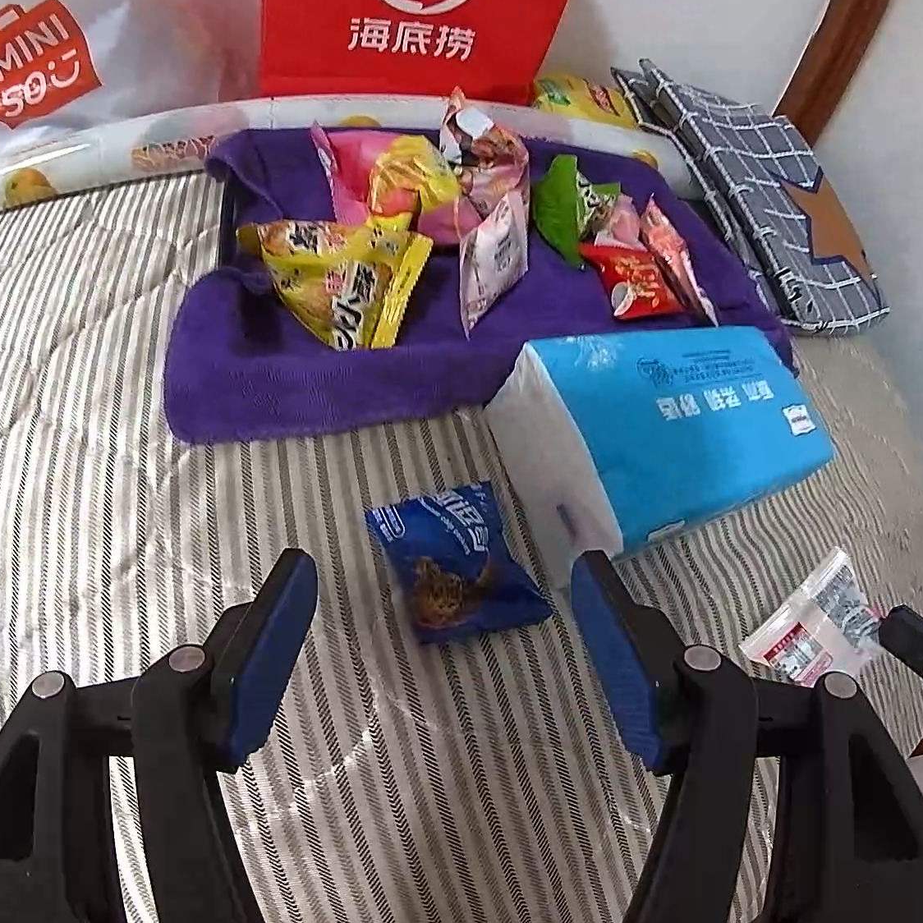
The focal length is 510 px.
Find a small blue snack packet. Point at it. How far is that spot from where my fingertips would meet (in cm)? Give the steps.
Where the fingertips would meet: pixel (442, 562), depth ≈ 13.1 cm
Small blue snack packet: pixel (461, 567), depth ≈ 17.9 cm
Forward = object depth - fingertip depth = 17.9 - 13.1 = 4.8 cm
Right of the fingertips ≈ 0.7 cm
Down from the fingertips ≈ 1.5 cm
Distance = sqrt(forward^2 + right^2 + down^2) = sqrt(4.8^2 + 0.7^2 + 1.5^2) = 5.1 cm
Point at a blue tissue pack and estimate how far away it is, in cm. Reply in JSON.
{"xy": [683, 435], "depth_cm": 17.5}
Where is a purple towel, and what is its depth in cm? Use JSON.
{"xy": [305, 386], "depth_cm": 18.8}
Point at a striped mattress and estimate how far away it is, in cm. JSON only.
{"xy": [43, 476], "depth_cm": 17.1}
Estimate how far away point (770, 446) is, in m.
0.187
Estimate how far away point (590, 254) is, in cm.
30.0
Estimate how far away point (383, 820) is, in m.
0.136
